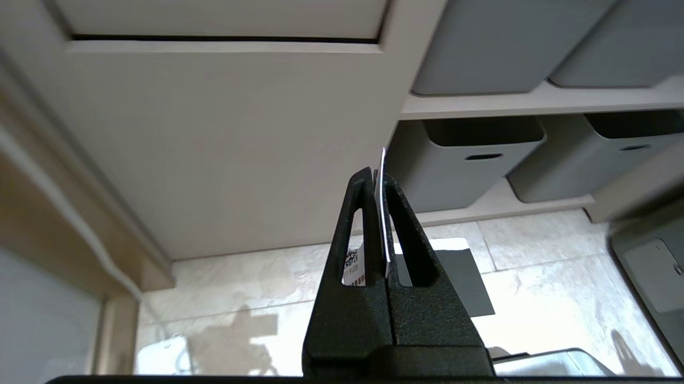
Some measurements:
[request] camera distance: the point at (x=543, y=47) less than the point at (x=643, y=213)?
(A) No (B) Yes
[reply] B
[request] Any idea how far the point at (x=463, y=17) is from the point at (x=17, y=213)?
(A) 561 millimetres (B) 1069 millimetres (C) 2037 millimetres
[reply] A
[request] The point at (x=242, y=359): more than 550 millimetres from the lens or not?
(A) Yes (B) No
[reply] A
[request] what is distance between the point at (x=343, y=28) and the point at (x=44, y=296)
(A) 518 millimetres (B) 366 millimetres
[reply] A
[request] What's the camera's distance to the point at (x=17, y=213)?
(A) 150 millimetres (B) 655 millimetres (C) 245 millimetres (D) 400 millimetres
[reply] D
